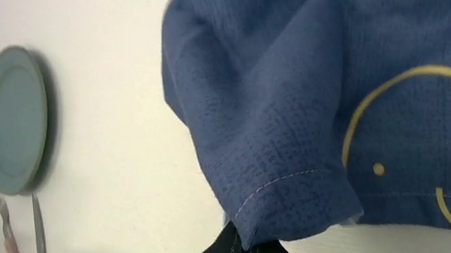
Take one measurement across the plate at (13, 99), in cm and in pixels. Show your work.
Actual span ≈ 22.0 cm
Opposite edges: (12, 47), (12, 194)
Span in the image = 194 - 47 = 147 px
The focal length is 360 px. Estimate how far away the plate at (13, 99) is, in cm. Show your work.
Depth = focal length * actual span / span in the image = 360 * 22.0 / 147 = 53.9 cm
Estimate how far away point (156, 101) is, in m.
0.362
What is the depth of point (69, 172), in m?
0.465
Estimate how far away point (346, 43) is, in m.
0.232
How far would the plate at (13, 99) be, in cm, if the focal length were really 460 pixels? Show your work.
Depth = focal length * actual span / span in the image = 460 * 22.0 / 147 = 68.8 cm
